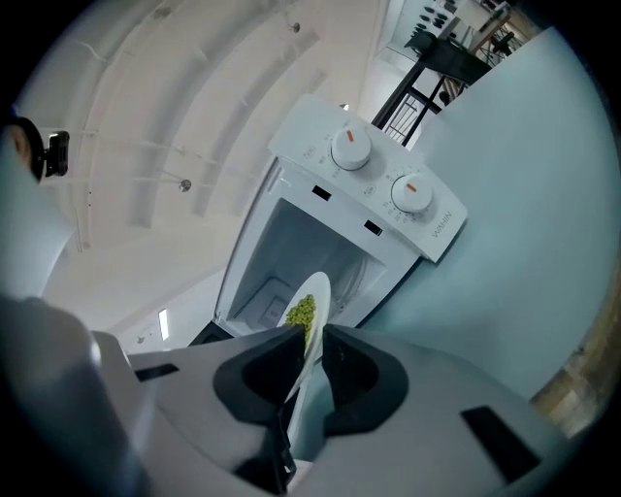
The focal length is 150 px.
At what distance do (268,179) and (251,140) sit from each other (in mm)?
4181

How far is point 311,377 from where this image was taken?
10.82 inches

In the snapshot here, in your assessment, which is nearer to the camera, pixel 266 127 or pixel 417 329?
pixel 417 329

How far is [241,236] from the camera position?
210mm

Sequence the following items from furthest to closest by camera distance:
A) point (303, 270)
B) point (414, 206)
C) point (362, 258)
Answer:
point (303, 270) > point (362, 258) > point (414, 206)

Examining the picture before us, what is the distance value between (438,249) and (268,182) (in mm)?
234

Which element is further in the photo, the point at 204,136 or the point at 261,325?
the point at 204,136

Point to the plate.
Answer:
[317, 290]

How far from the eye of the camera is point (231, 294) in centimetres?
24.8

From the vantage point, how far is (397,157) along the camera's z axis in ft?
0.407

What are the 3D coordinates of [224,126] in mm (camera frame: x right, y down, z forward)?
(-1774, -2509, 2159)

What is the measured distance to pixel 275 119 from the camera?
3.148 m

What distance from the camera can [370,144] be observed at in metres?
0.115

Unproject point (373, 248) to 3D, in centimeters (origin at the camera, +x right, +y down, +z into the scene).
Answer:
(8.2, -0.3, 19.2)

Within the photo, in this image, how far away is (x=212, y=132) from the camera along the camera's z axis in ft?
6.702

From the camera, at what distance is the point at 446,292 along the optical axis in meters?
0.132

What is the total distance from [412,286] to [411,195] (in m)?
0.136

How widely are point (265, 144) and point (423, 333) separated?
4827mm
